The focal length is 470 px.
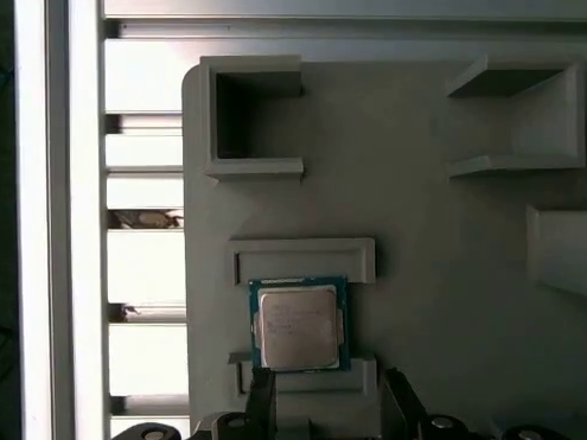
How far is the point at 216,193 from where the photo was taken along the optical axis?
19.1 centimetres

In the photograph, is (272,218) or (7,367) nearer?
(272,218)

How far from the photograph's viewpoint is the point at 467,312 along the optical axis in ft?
0.637

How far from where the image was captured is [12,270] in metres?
1.047

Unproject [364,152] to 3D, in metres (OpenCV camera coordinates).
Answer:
(0.029, -0.028, 0.190)

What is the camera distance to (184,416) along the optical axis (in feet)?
0.668

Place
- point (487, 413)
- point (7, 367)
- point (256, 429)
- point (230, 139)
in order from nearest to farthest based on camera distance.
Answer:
point (256, 429) < point (230, 139) < point (487, 413) < point (7, 367)

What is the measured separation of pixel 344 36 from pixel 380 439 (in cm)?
17.0

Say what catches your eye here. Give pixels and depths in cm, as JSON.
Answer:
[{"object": "grey holder", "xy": [327, 261], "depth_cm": 18.4}]

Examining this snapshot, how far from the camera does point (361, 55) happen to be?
196 millimetres

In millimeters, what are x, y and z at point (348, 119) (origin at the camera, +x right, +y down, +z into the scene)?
(22, -41, 189)

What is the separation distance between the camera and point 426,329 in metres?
0.194

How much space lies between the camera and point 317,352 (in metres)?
0.180

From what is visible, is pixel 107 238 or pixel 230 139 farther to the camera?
pixel 107 238

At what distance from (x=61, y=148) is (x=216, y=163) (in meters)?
0.089

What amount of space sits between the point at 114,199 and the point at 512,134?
0.168 m

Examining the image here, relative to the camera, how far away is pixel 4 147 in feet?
3.389
